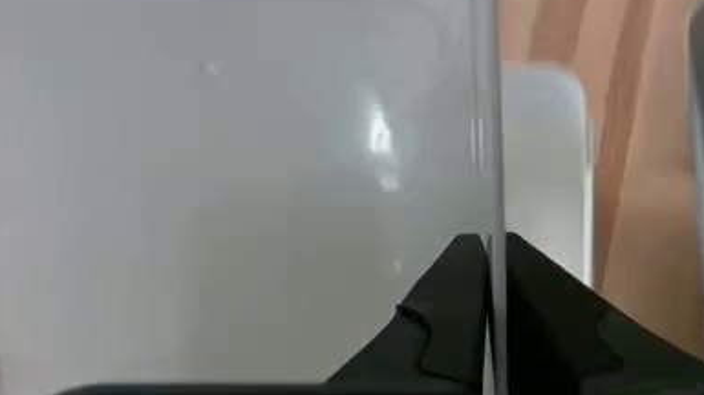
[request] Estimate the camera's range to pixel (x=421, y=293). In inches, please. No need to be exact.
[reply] About 3 inches
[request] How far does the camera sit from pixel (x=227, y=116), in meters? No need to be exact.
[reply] About 0.17 meters
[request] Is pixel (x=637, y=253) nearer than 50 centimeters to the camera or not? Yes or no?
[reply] Yes
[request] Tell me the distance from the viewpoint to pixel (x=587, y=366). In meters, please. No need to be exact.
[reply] About 0.06 meters
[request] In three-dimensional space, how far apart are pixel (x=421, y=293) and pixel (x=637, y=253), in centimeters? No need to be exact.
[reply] About 27 centimeters
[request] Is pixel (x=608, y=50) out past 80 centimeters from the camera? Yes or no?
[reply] No
